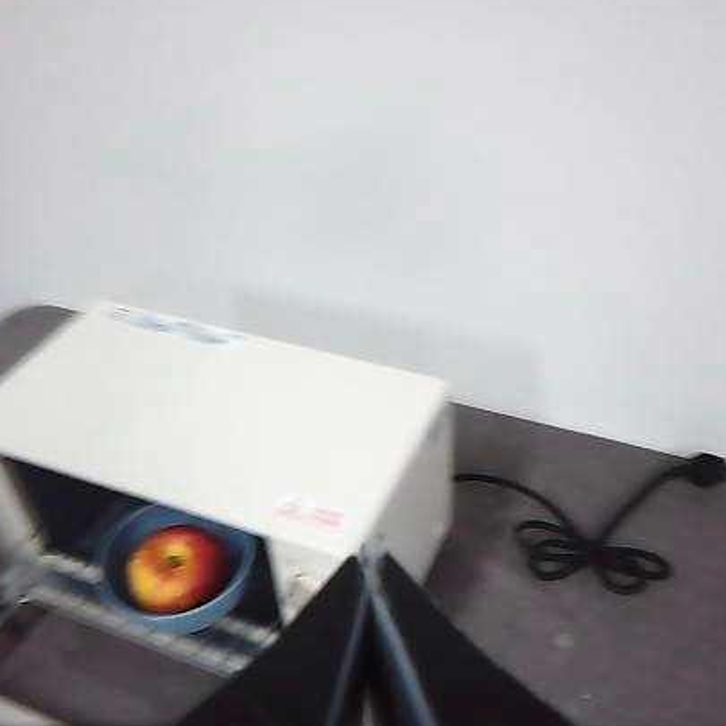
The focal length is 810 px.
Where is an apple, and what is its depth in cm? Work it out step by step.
Pixel: (176, 569)
Endpoints: (128, 582), (225, 555)
Size in the image = √((225 − 128)² + (582 − 555)²) = 101 px
True size ≈ 7.3 cm
Distance from the camera = focal length × true size / size in the image = 810 × 7.3 / 101 = 58.5 cm
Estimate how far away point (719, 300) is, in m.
0.738
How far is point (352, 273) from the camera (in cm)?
88.5
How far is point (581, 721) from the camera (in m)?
0.661
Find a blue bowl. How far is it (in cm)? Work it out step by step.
Pixel: (146, 520)
Endpoints: (99, 546), (242, 594)
Size in the image = √((242 − 99)² + (594 − 546)²) = 151 px
True size ≈ 12.2 cm
Distance from the camera = focal length × true size / size in the image = 810 × 12.2 / 151 = 65.4 cm
